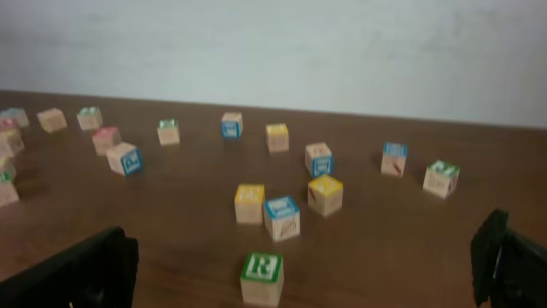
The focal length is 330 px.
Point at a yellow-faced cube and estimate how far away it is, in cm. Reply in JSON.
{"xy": [249, 195], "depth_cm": 36.6}
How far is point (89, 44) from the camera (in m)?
0.682
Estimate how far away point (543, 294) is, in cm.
6.7
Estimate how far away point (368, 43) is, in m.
0.567
